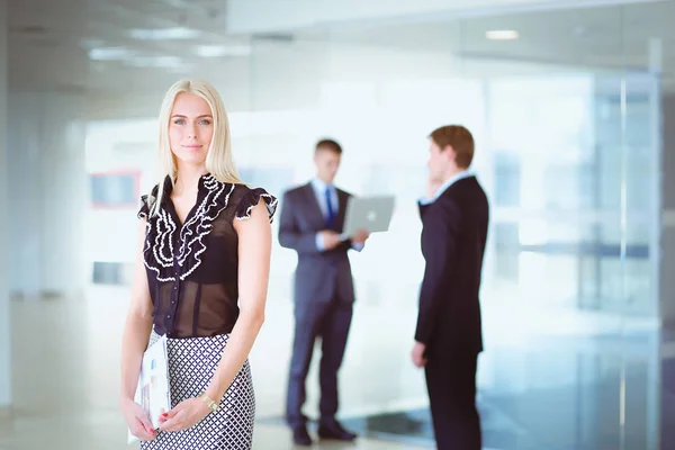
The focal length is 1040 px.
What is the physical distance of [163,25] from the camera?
6973 millimetres

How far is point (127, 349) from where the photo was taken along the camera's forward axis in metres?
2.81

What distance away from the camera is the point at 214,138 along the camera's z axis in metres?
2.71

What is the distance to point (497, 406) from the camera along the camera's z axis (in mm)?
6230

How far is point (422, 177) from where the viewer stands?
6.47 m

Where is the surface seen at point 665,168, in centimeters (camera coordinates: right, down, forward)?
(184, -32, 580)

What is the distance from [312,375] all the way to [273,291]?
0.62m

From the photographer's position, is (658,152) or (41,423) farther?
(41,423)

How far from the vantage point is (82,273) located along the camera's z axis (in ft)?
23.2

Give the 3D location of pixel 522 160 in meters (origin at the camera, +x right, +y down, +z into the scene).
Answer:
(1.11, -0.39, 6.21)

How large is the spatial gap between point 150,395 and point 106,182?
4.46 m

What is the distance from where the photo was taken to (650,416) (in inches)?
231

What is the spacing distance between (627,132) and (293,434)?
2810 mm

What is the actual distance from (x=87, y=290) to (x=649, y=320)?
368 centimetres

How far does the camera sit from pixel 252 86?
695 centimetres

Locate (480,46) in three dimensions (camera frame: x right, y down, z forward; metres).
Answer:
(0.87, -1.08, 6.27)

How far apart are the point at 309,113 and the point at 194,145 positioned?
4.06 metres

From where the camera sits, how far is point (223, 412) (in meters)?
2.76

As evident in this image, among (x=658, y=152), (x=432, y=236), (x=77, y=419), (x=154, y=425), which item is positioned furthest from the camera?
(x=77, y=419)

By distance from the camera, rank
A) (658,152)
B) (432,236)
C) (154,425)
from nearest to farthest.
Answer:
(154,425), (432,236), (658,152)

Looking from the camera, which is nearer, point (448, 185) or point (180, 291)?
point (180, 291)

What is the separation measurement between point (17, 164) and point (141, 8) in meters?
1.43

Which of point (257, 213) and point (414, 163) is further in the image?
point (414, 163)
